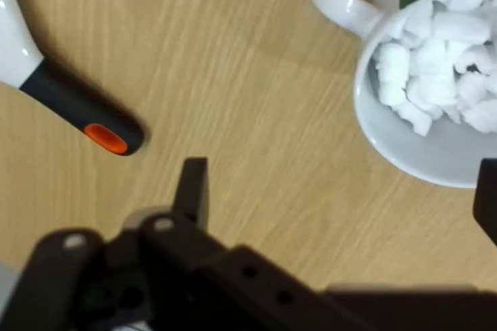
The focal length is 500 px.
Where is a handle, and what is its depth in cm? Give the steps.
Pixel: (52, 86)
Edge pixels: (32, 72), (139, 147)
Size in pixels = √((139 − 32)² + (147 − 72)²) = 131 px
Real size ≈ 9.9 cm
Depth = focal length × real size / size in pixels = 500 × 9.9 / 131 = 37.8 cm
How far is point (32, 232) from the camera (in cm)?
55.5
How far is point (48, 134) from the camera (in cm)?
45.6
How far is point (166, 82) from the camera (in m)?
0.389
